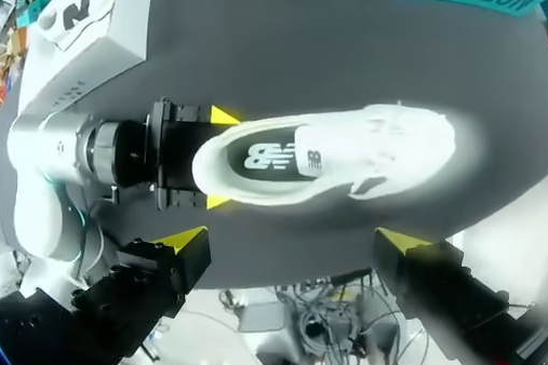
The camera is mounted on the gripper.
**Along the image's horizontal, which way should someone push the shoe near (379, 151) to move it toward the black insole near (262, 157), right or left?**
left

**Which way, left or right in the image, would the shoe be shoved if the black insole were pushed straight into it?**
right

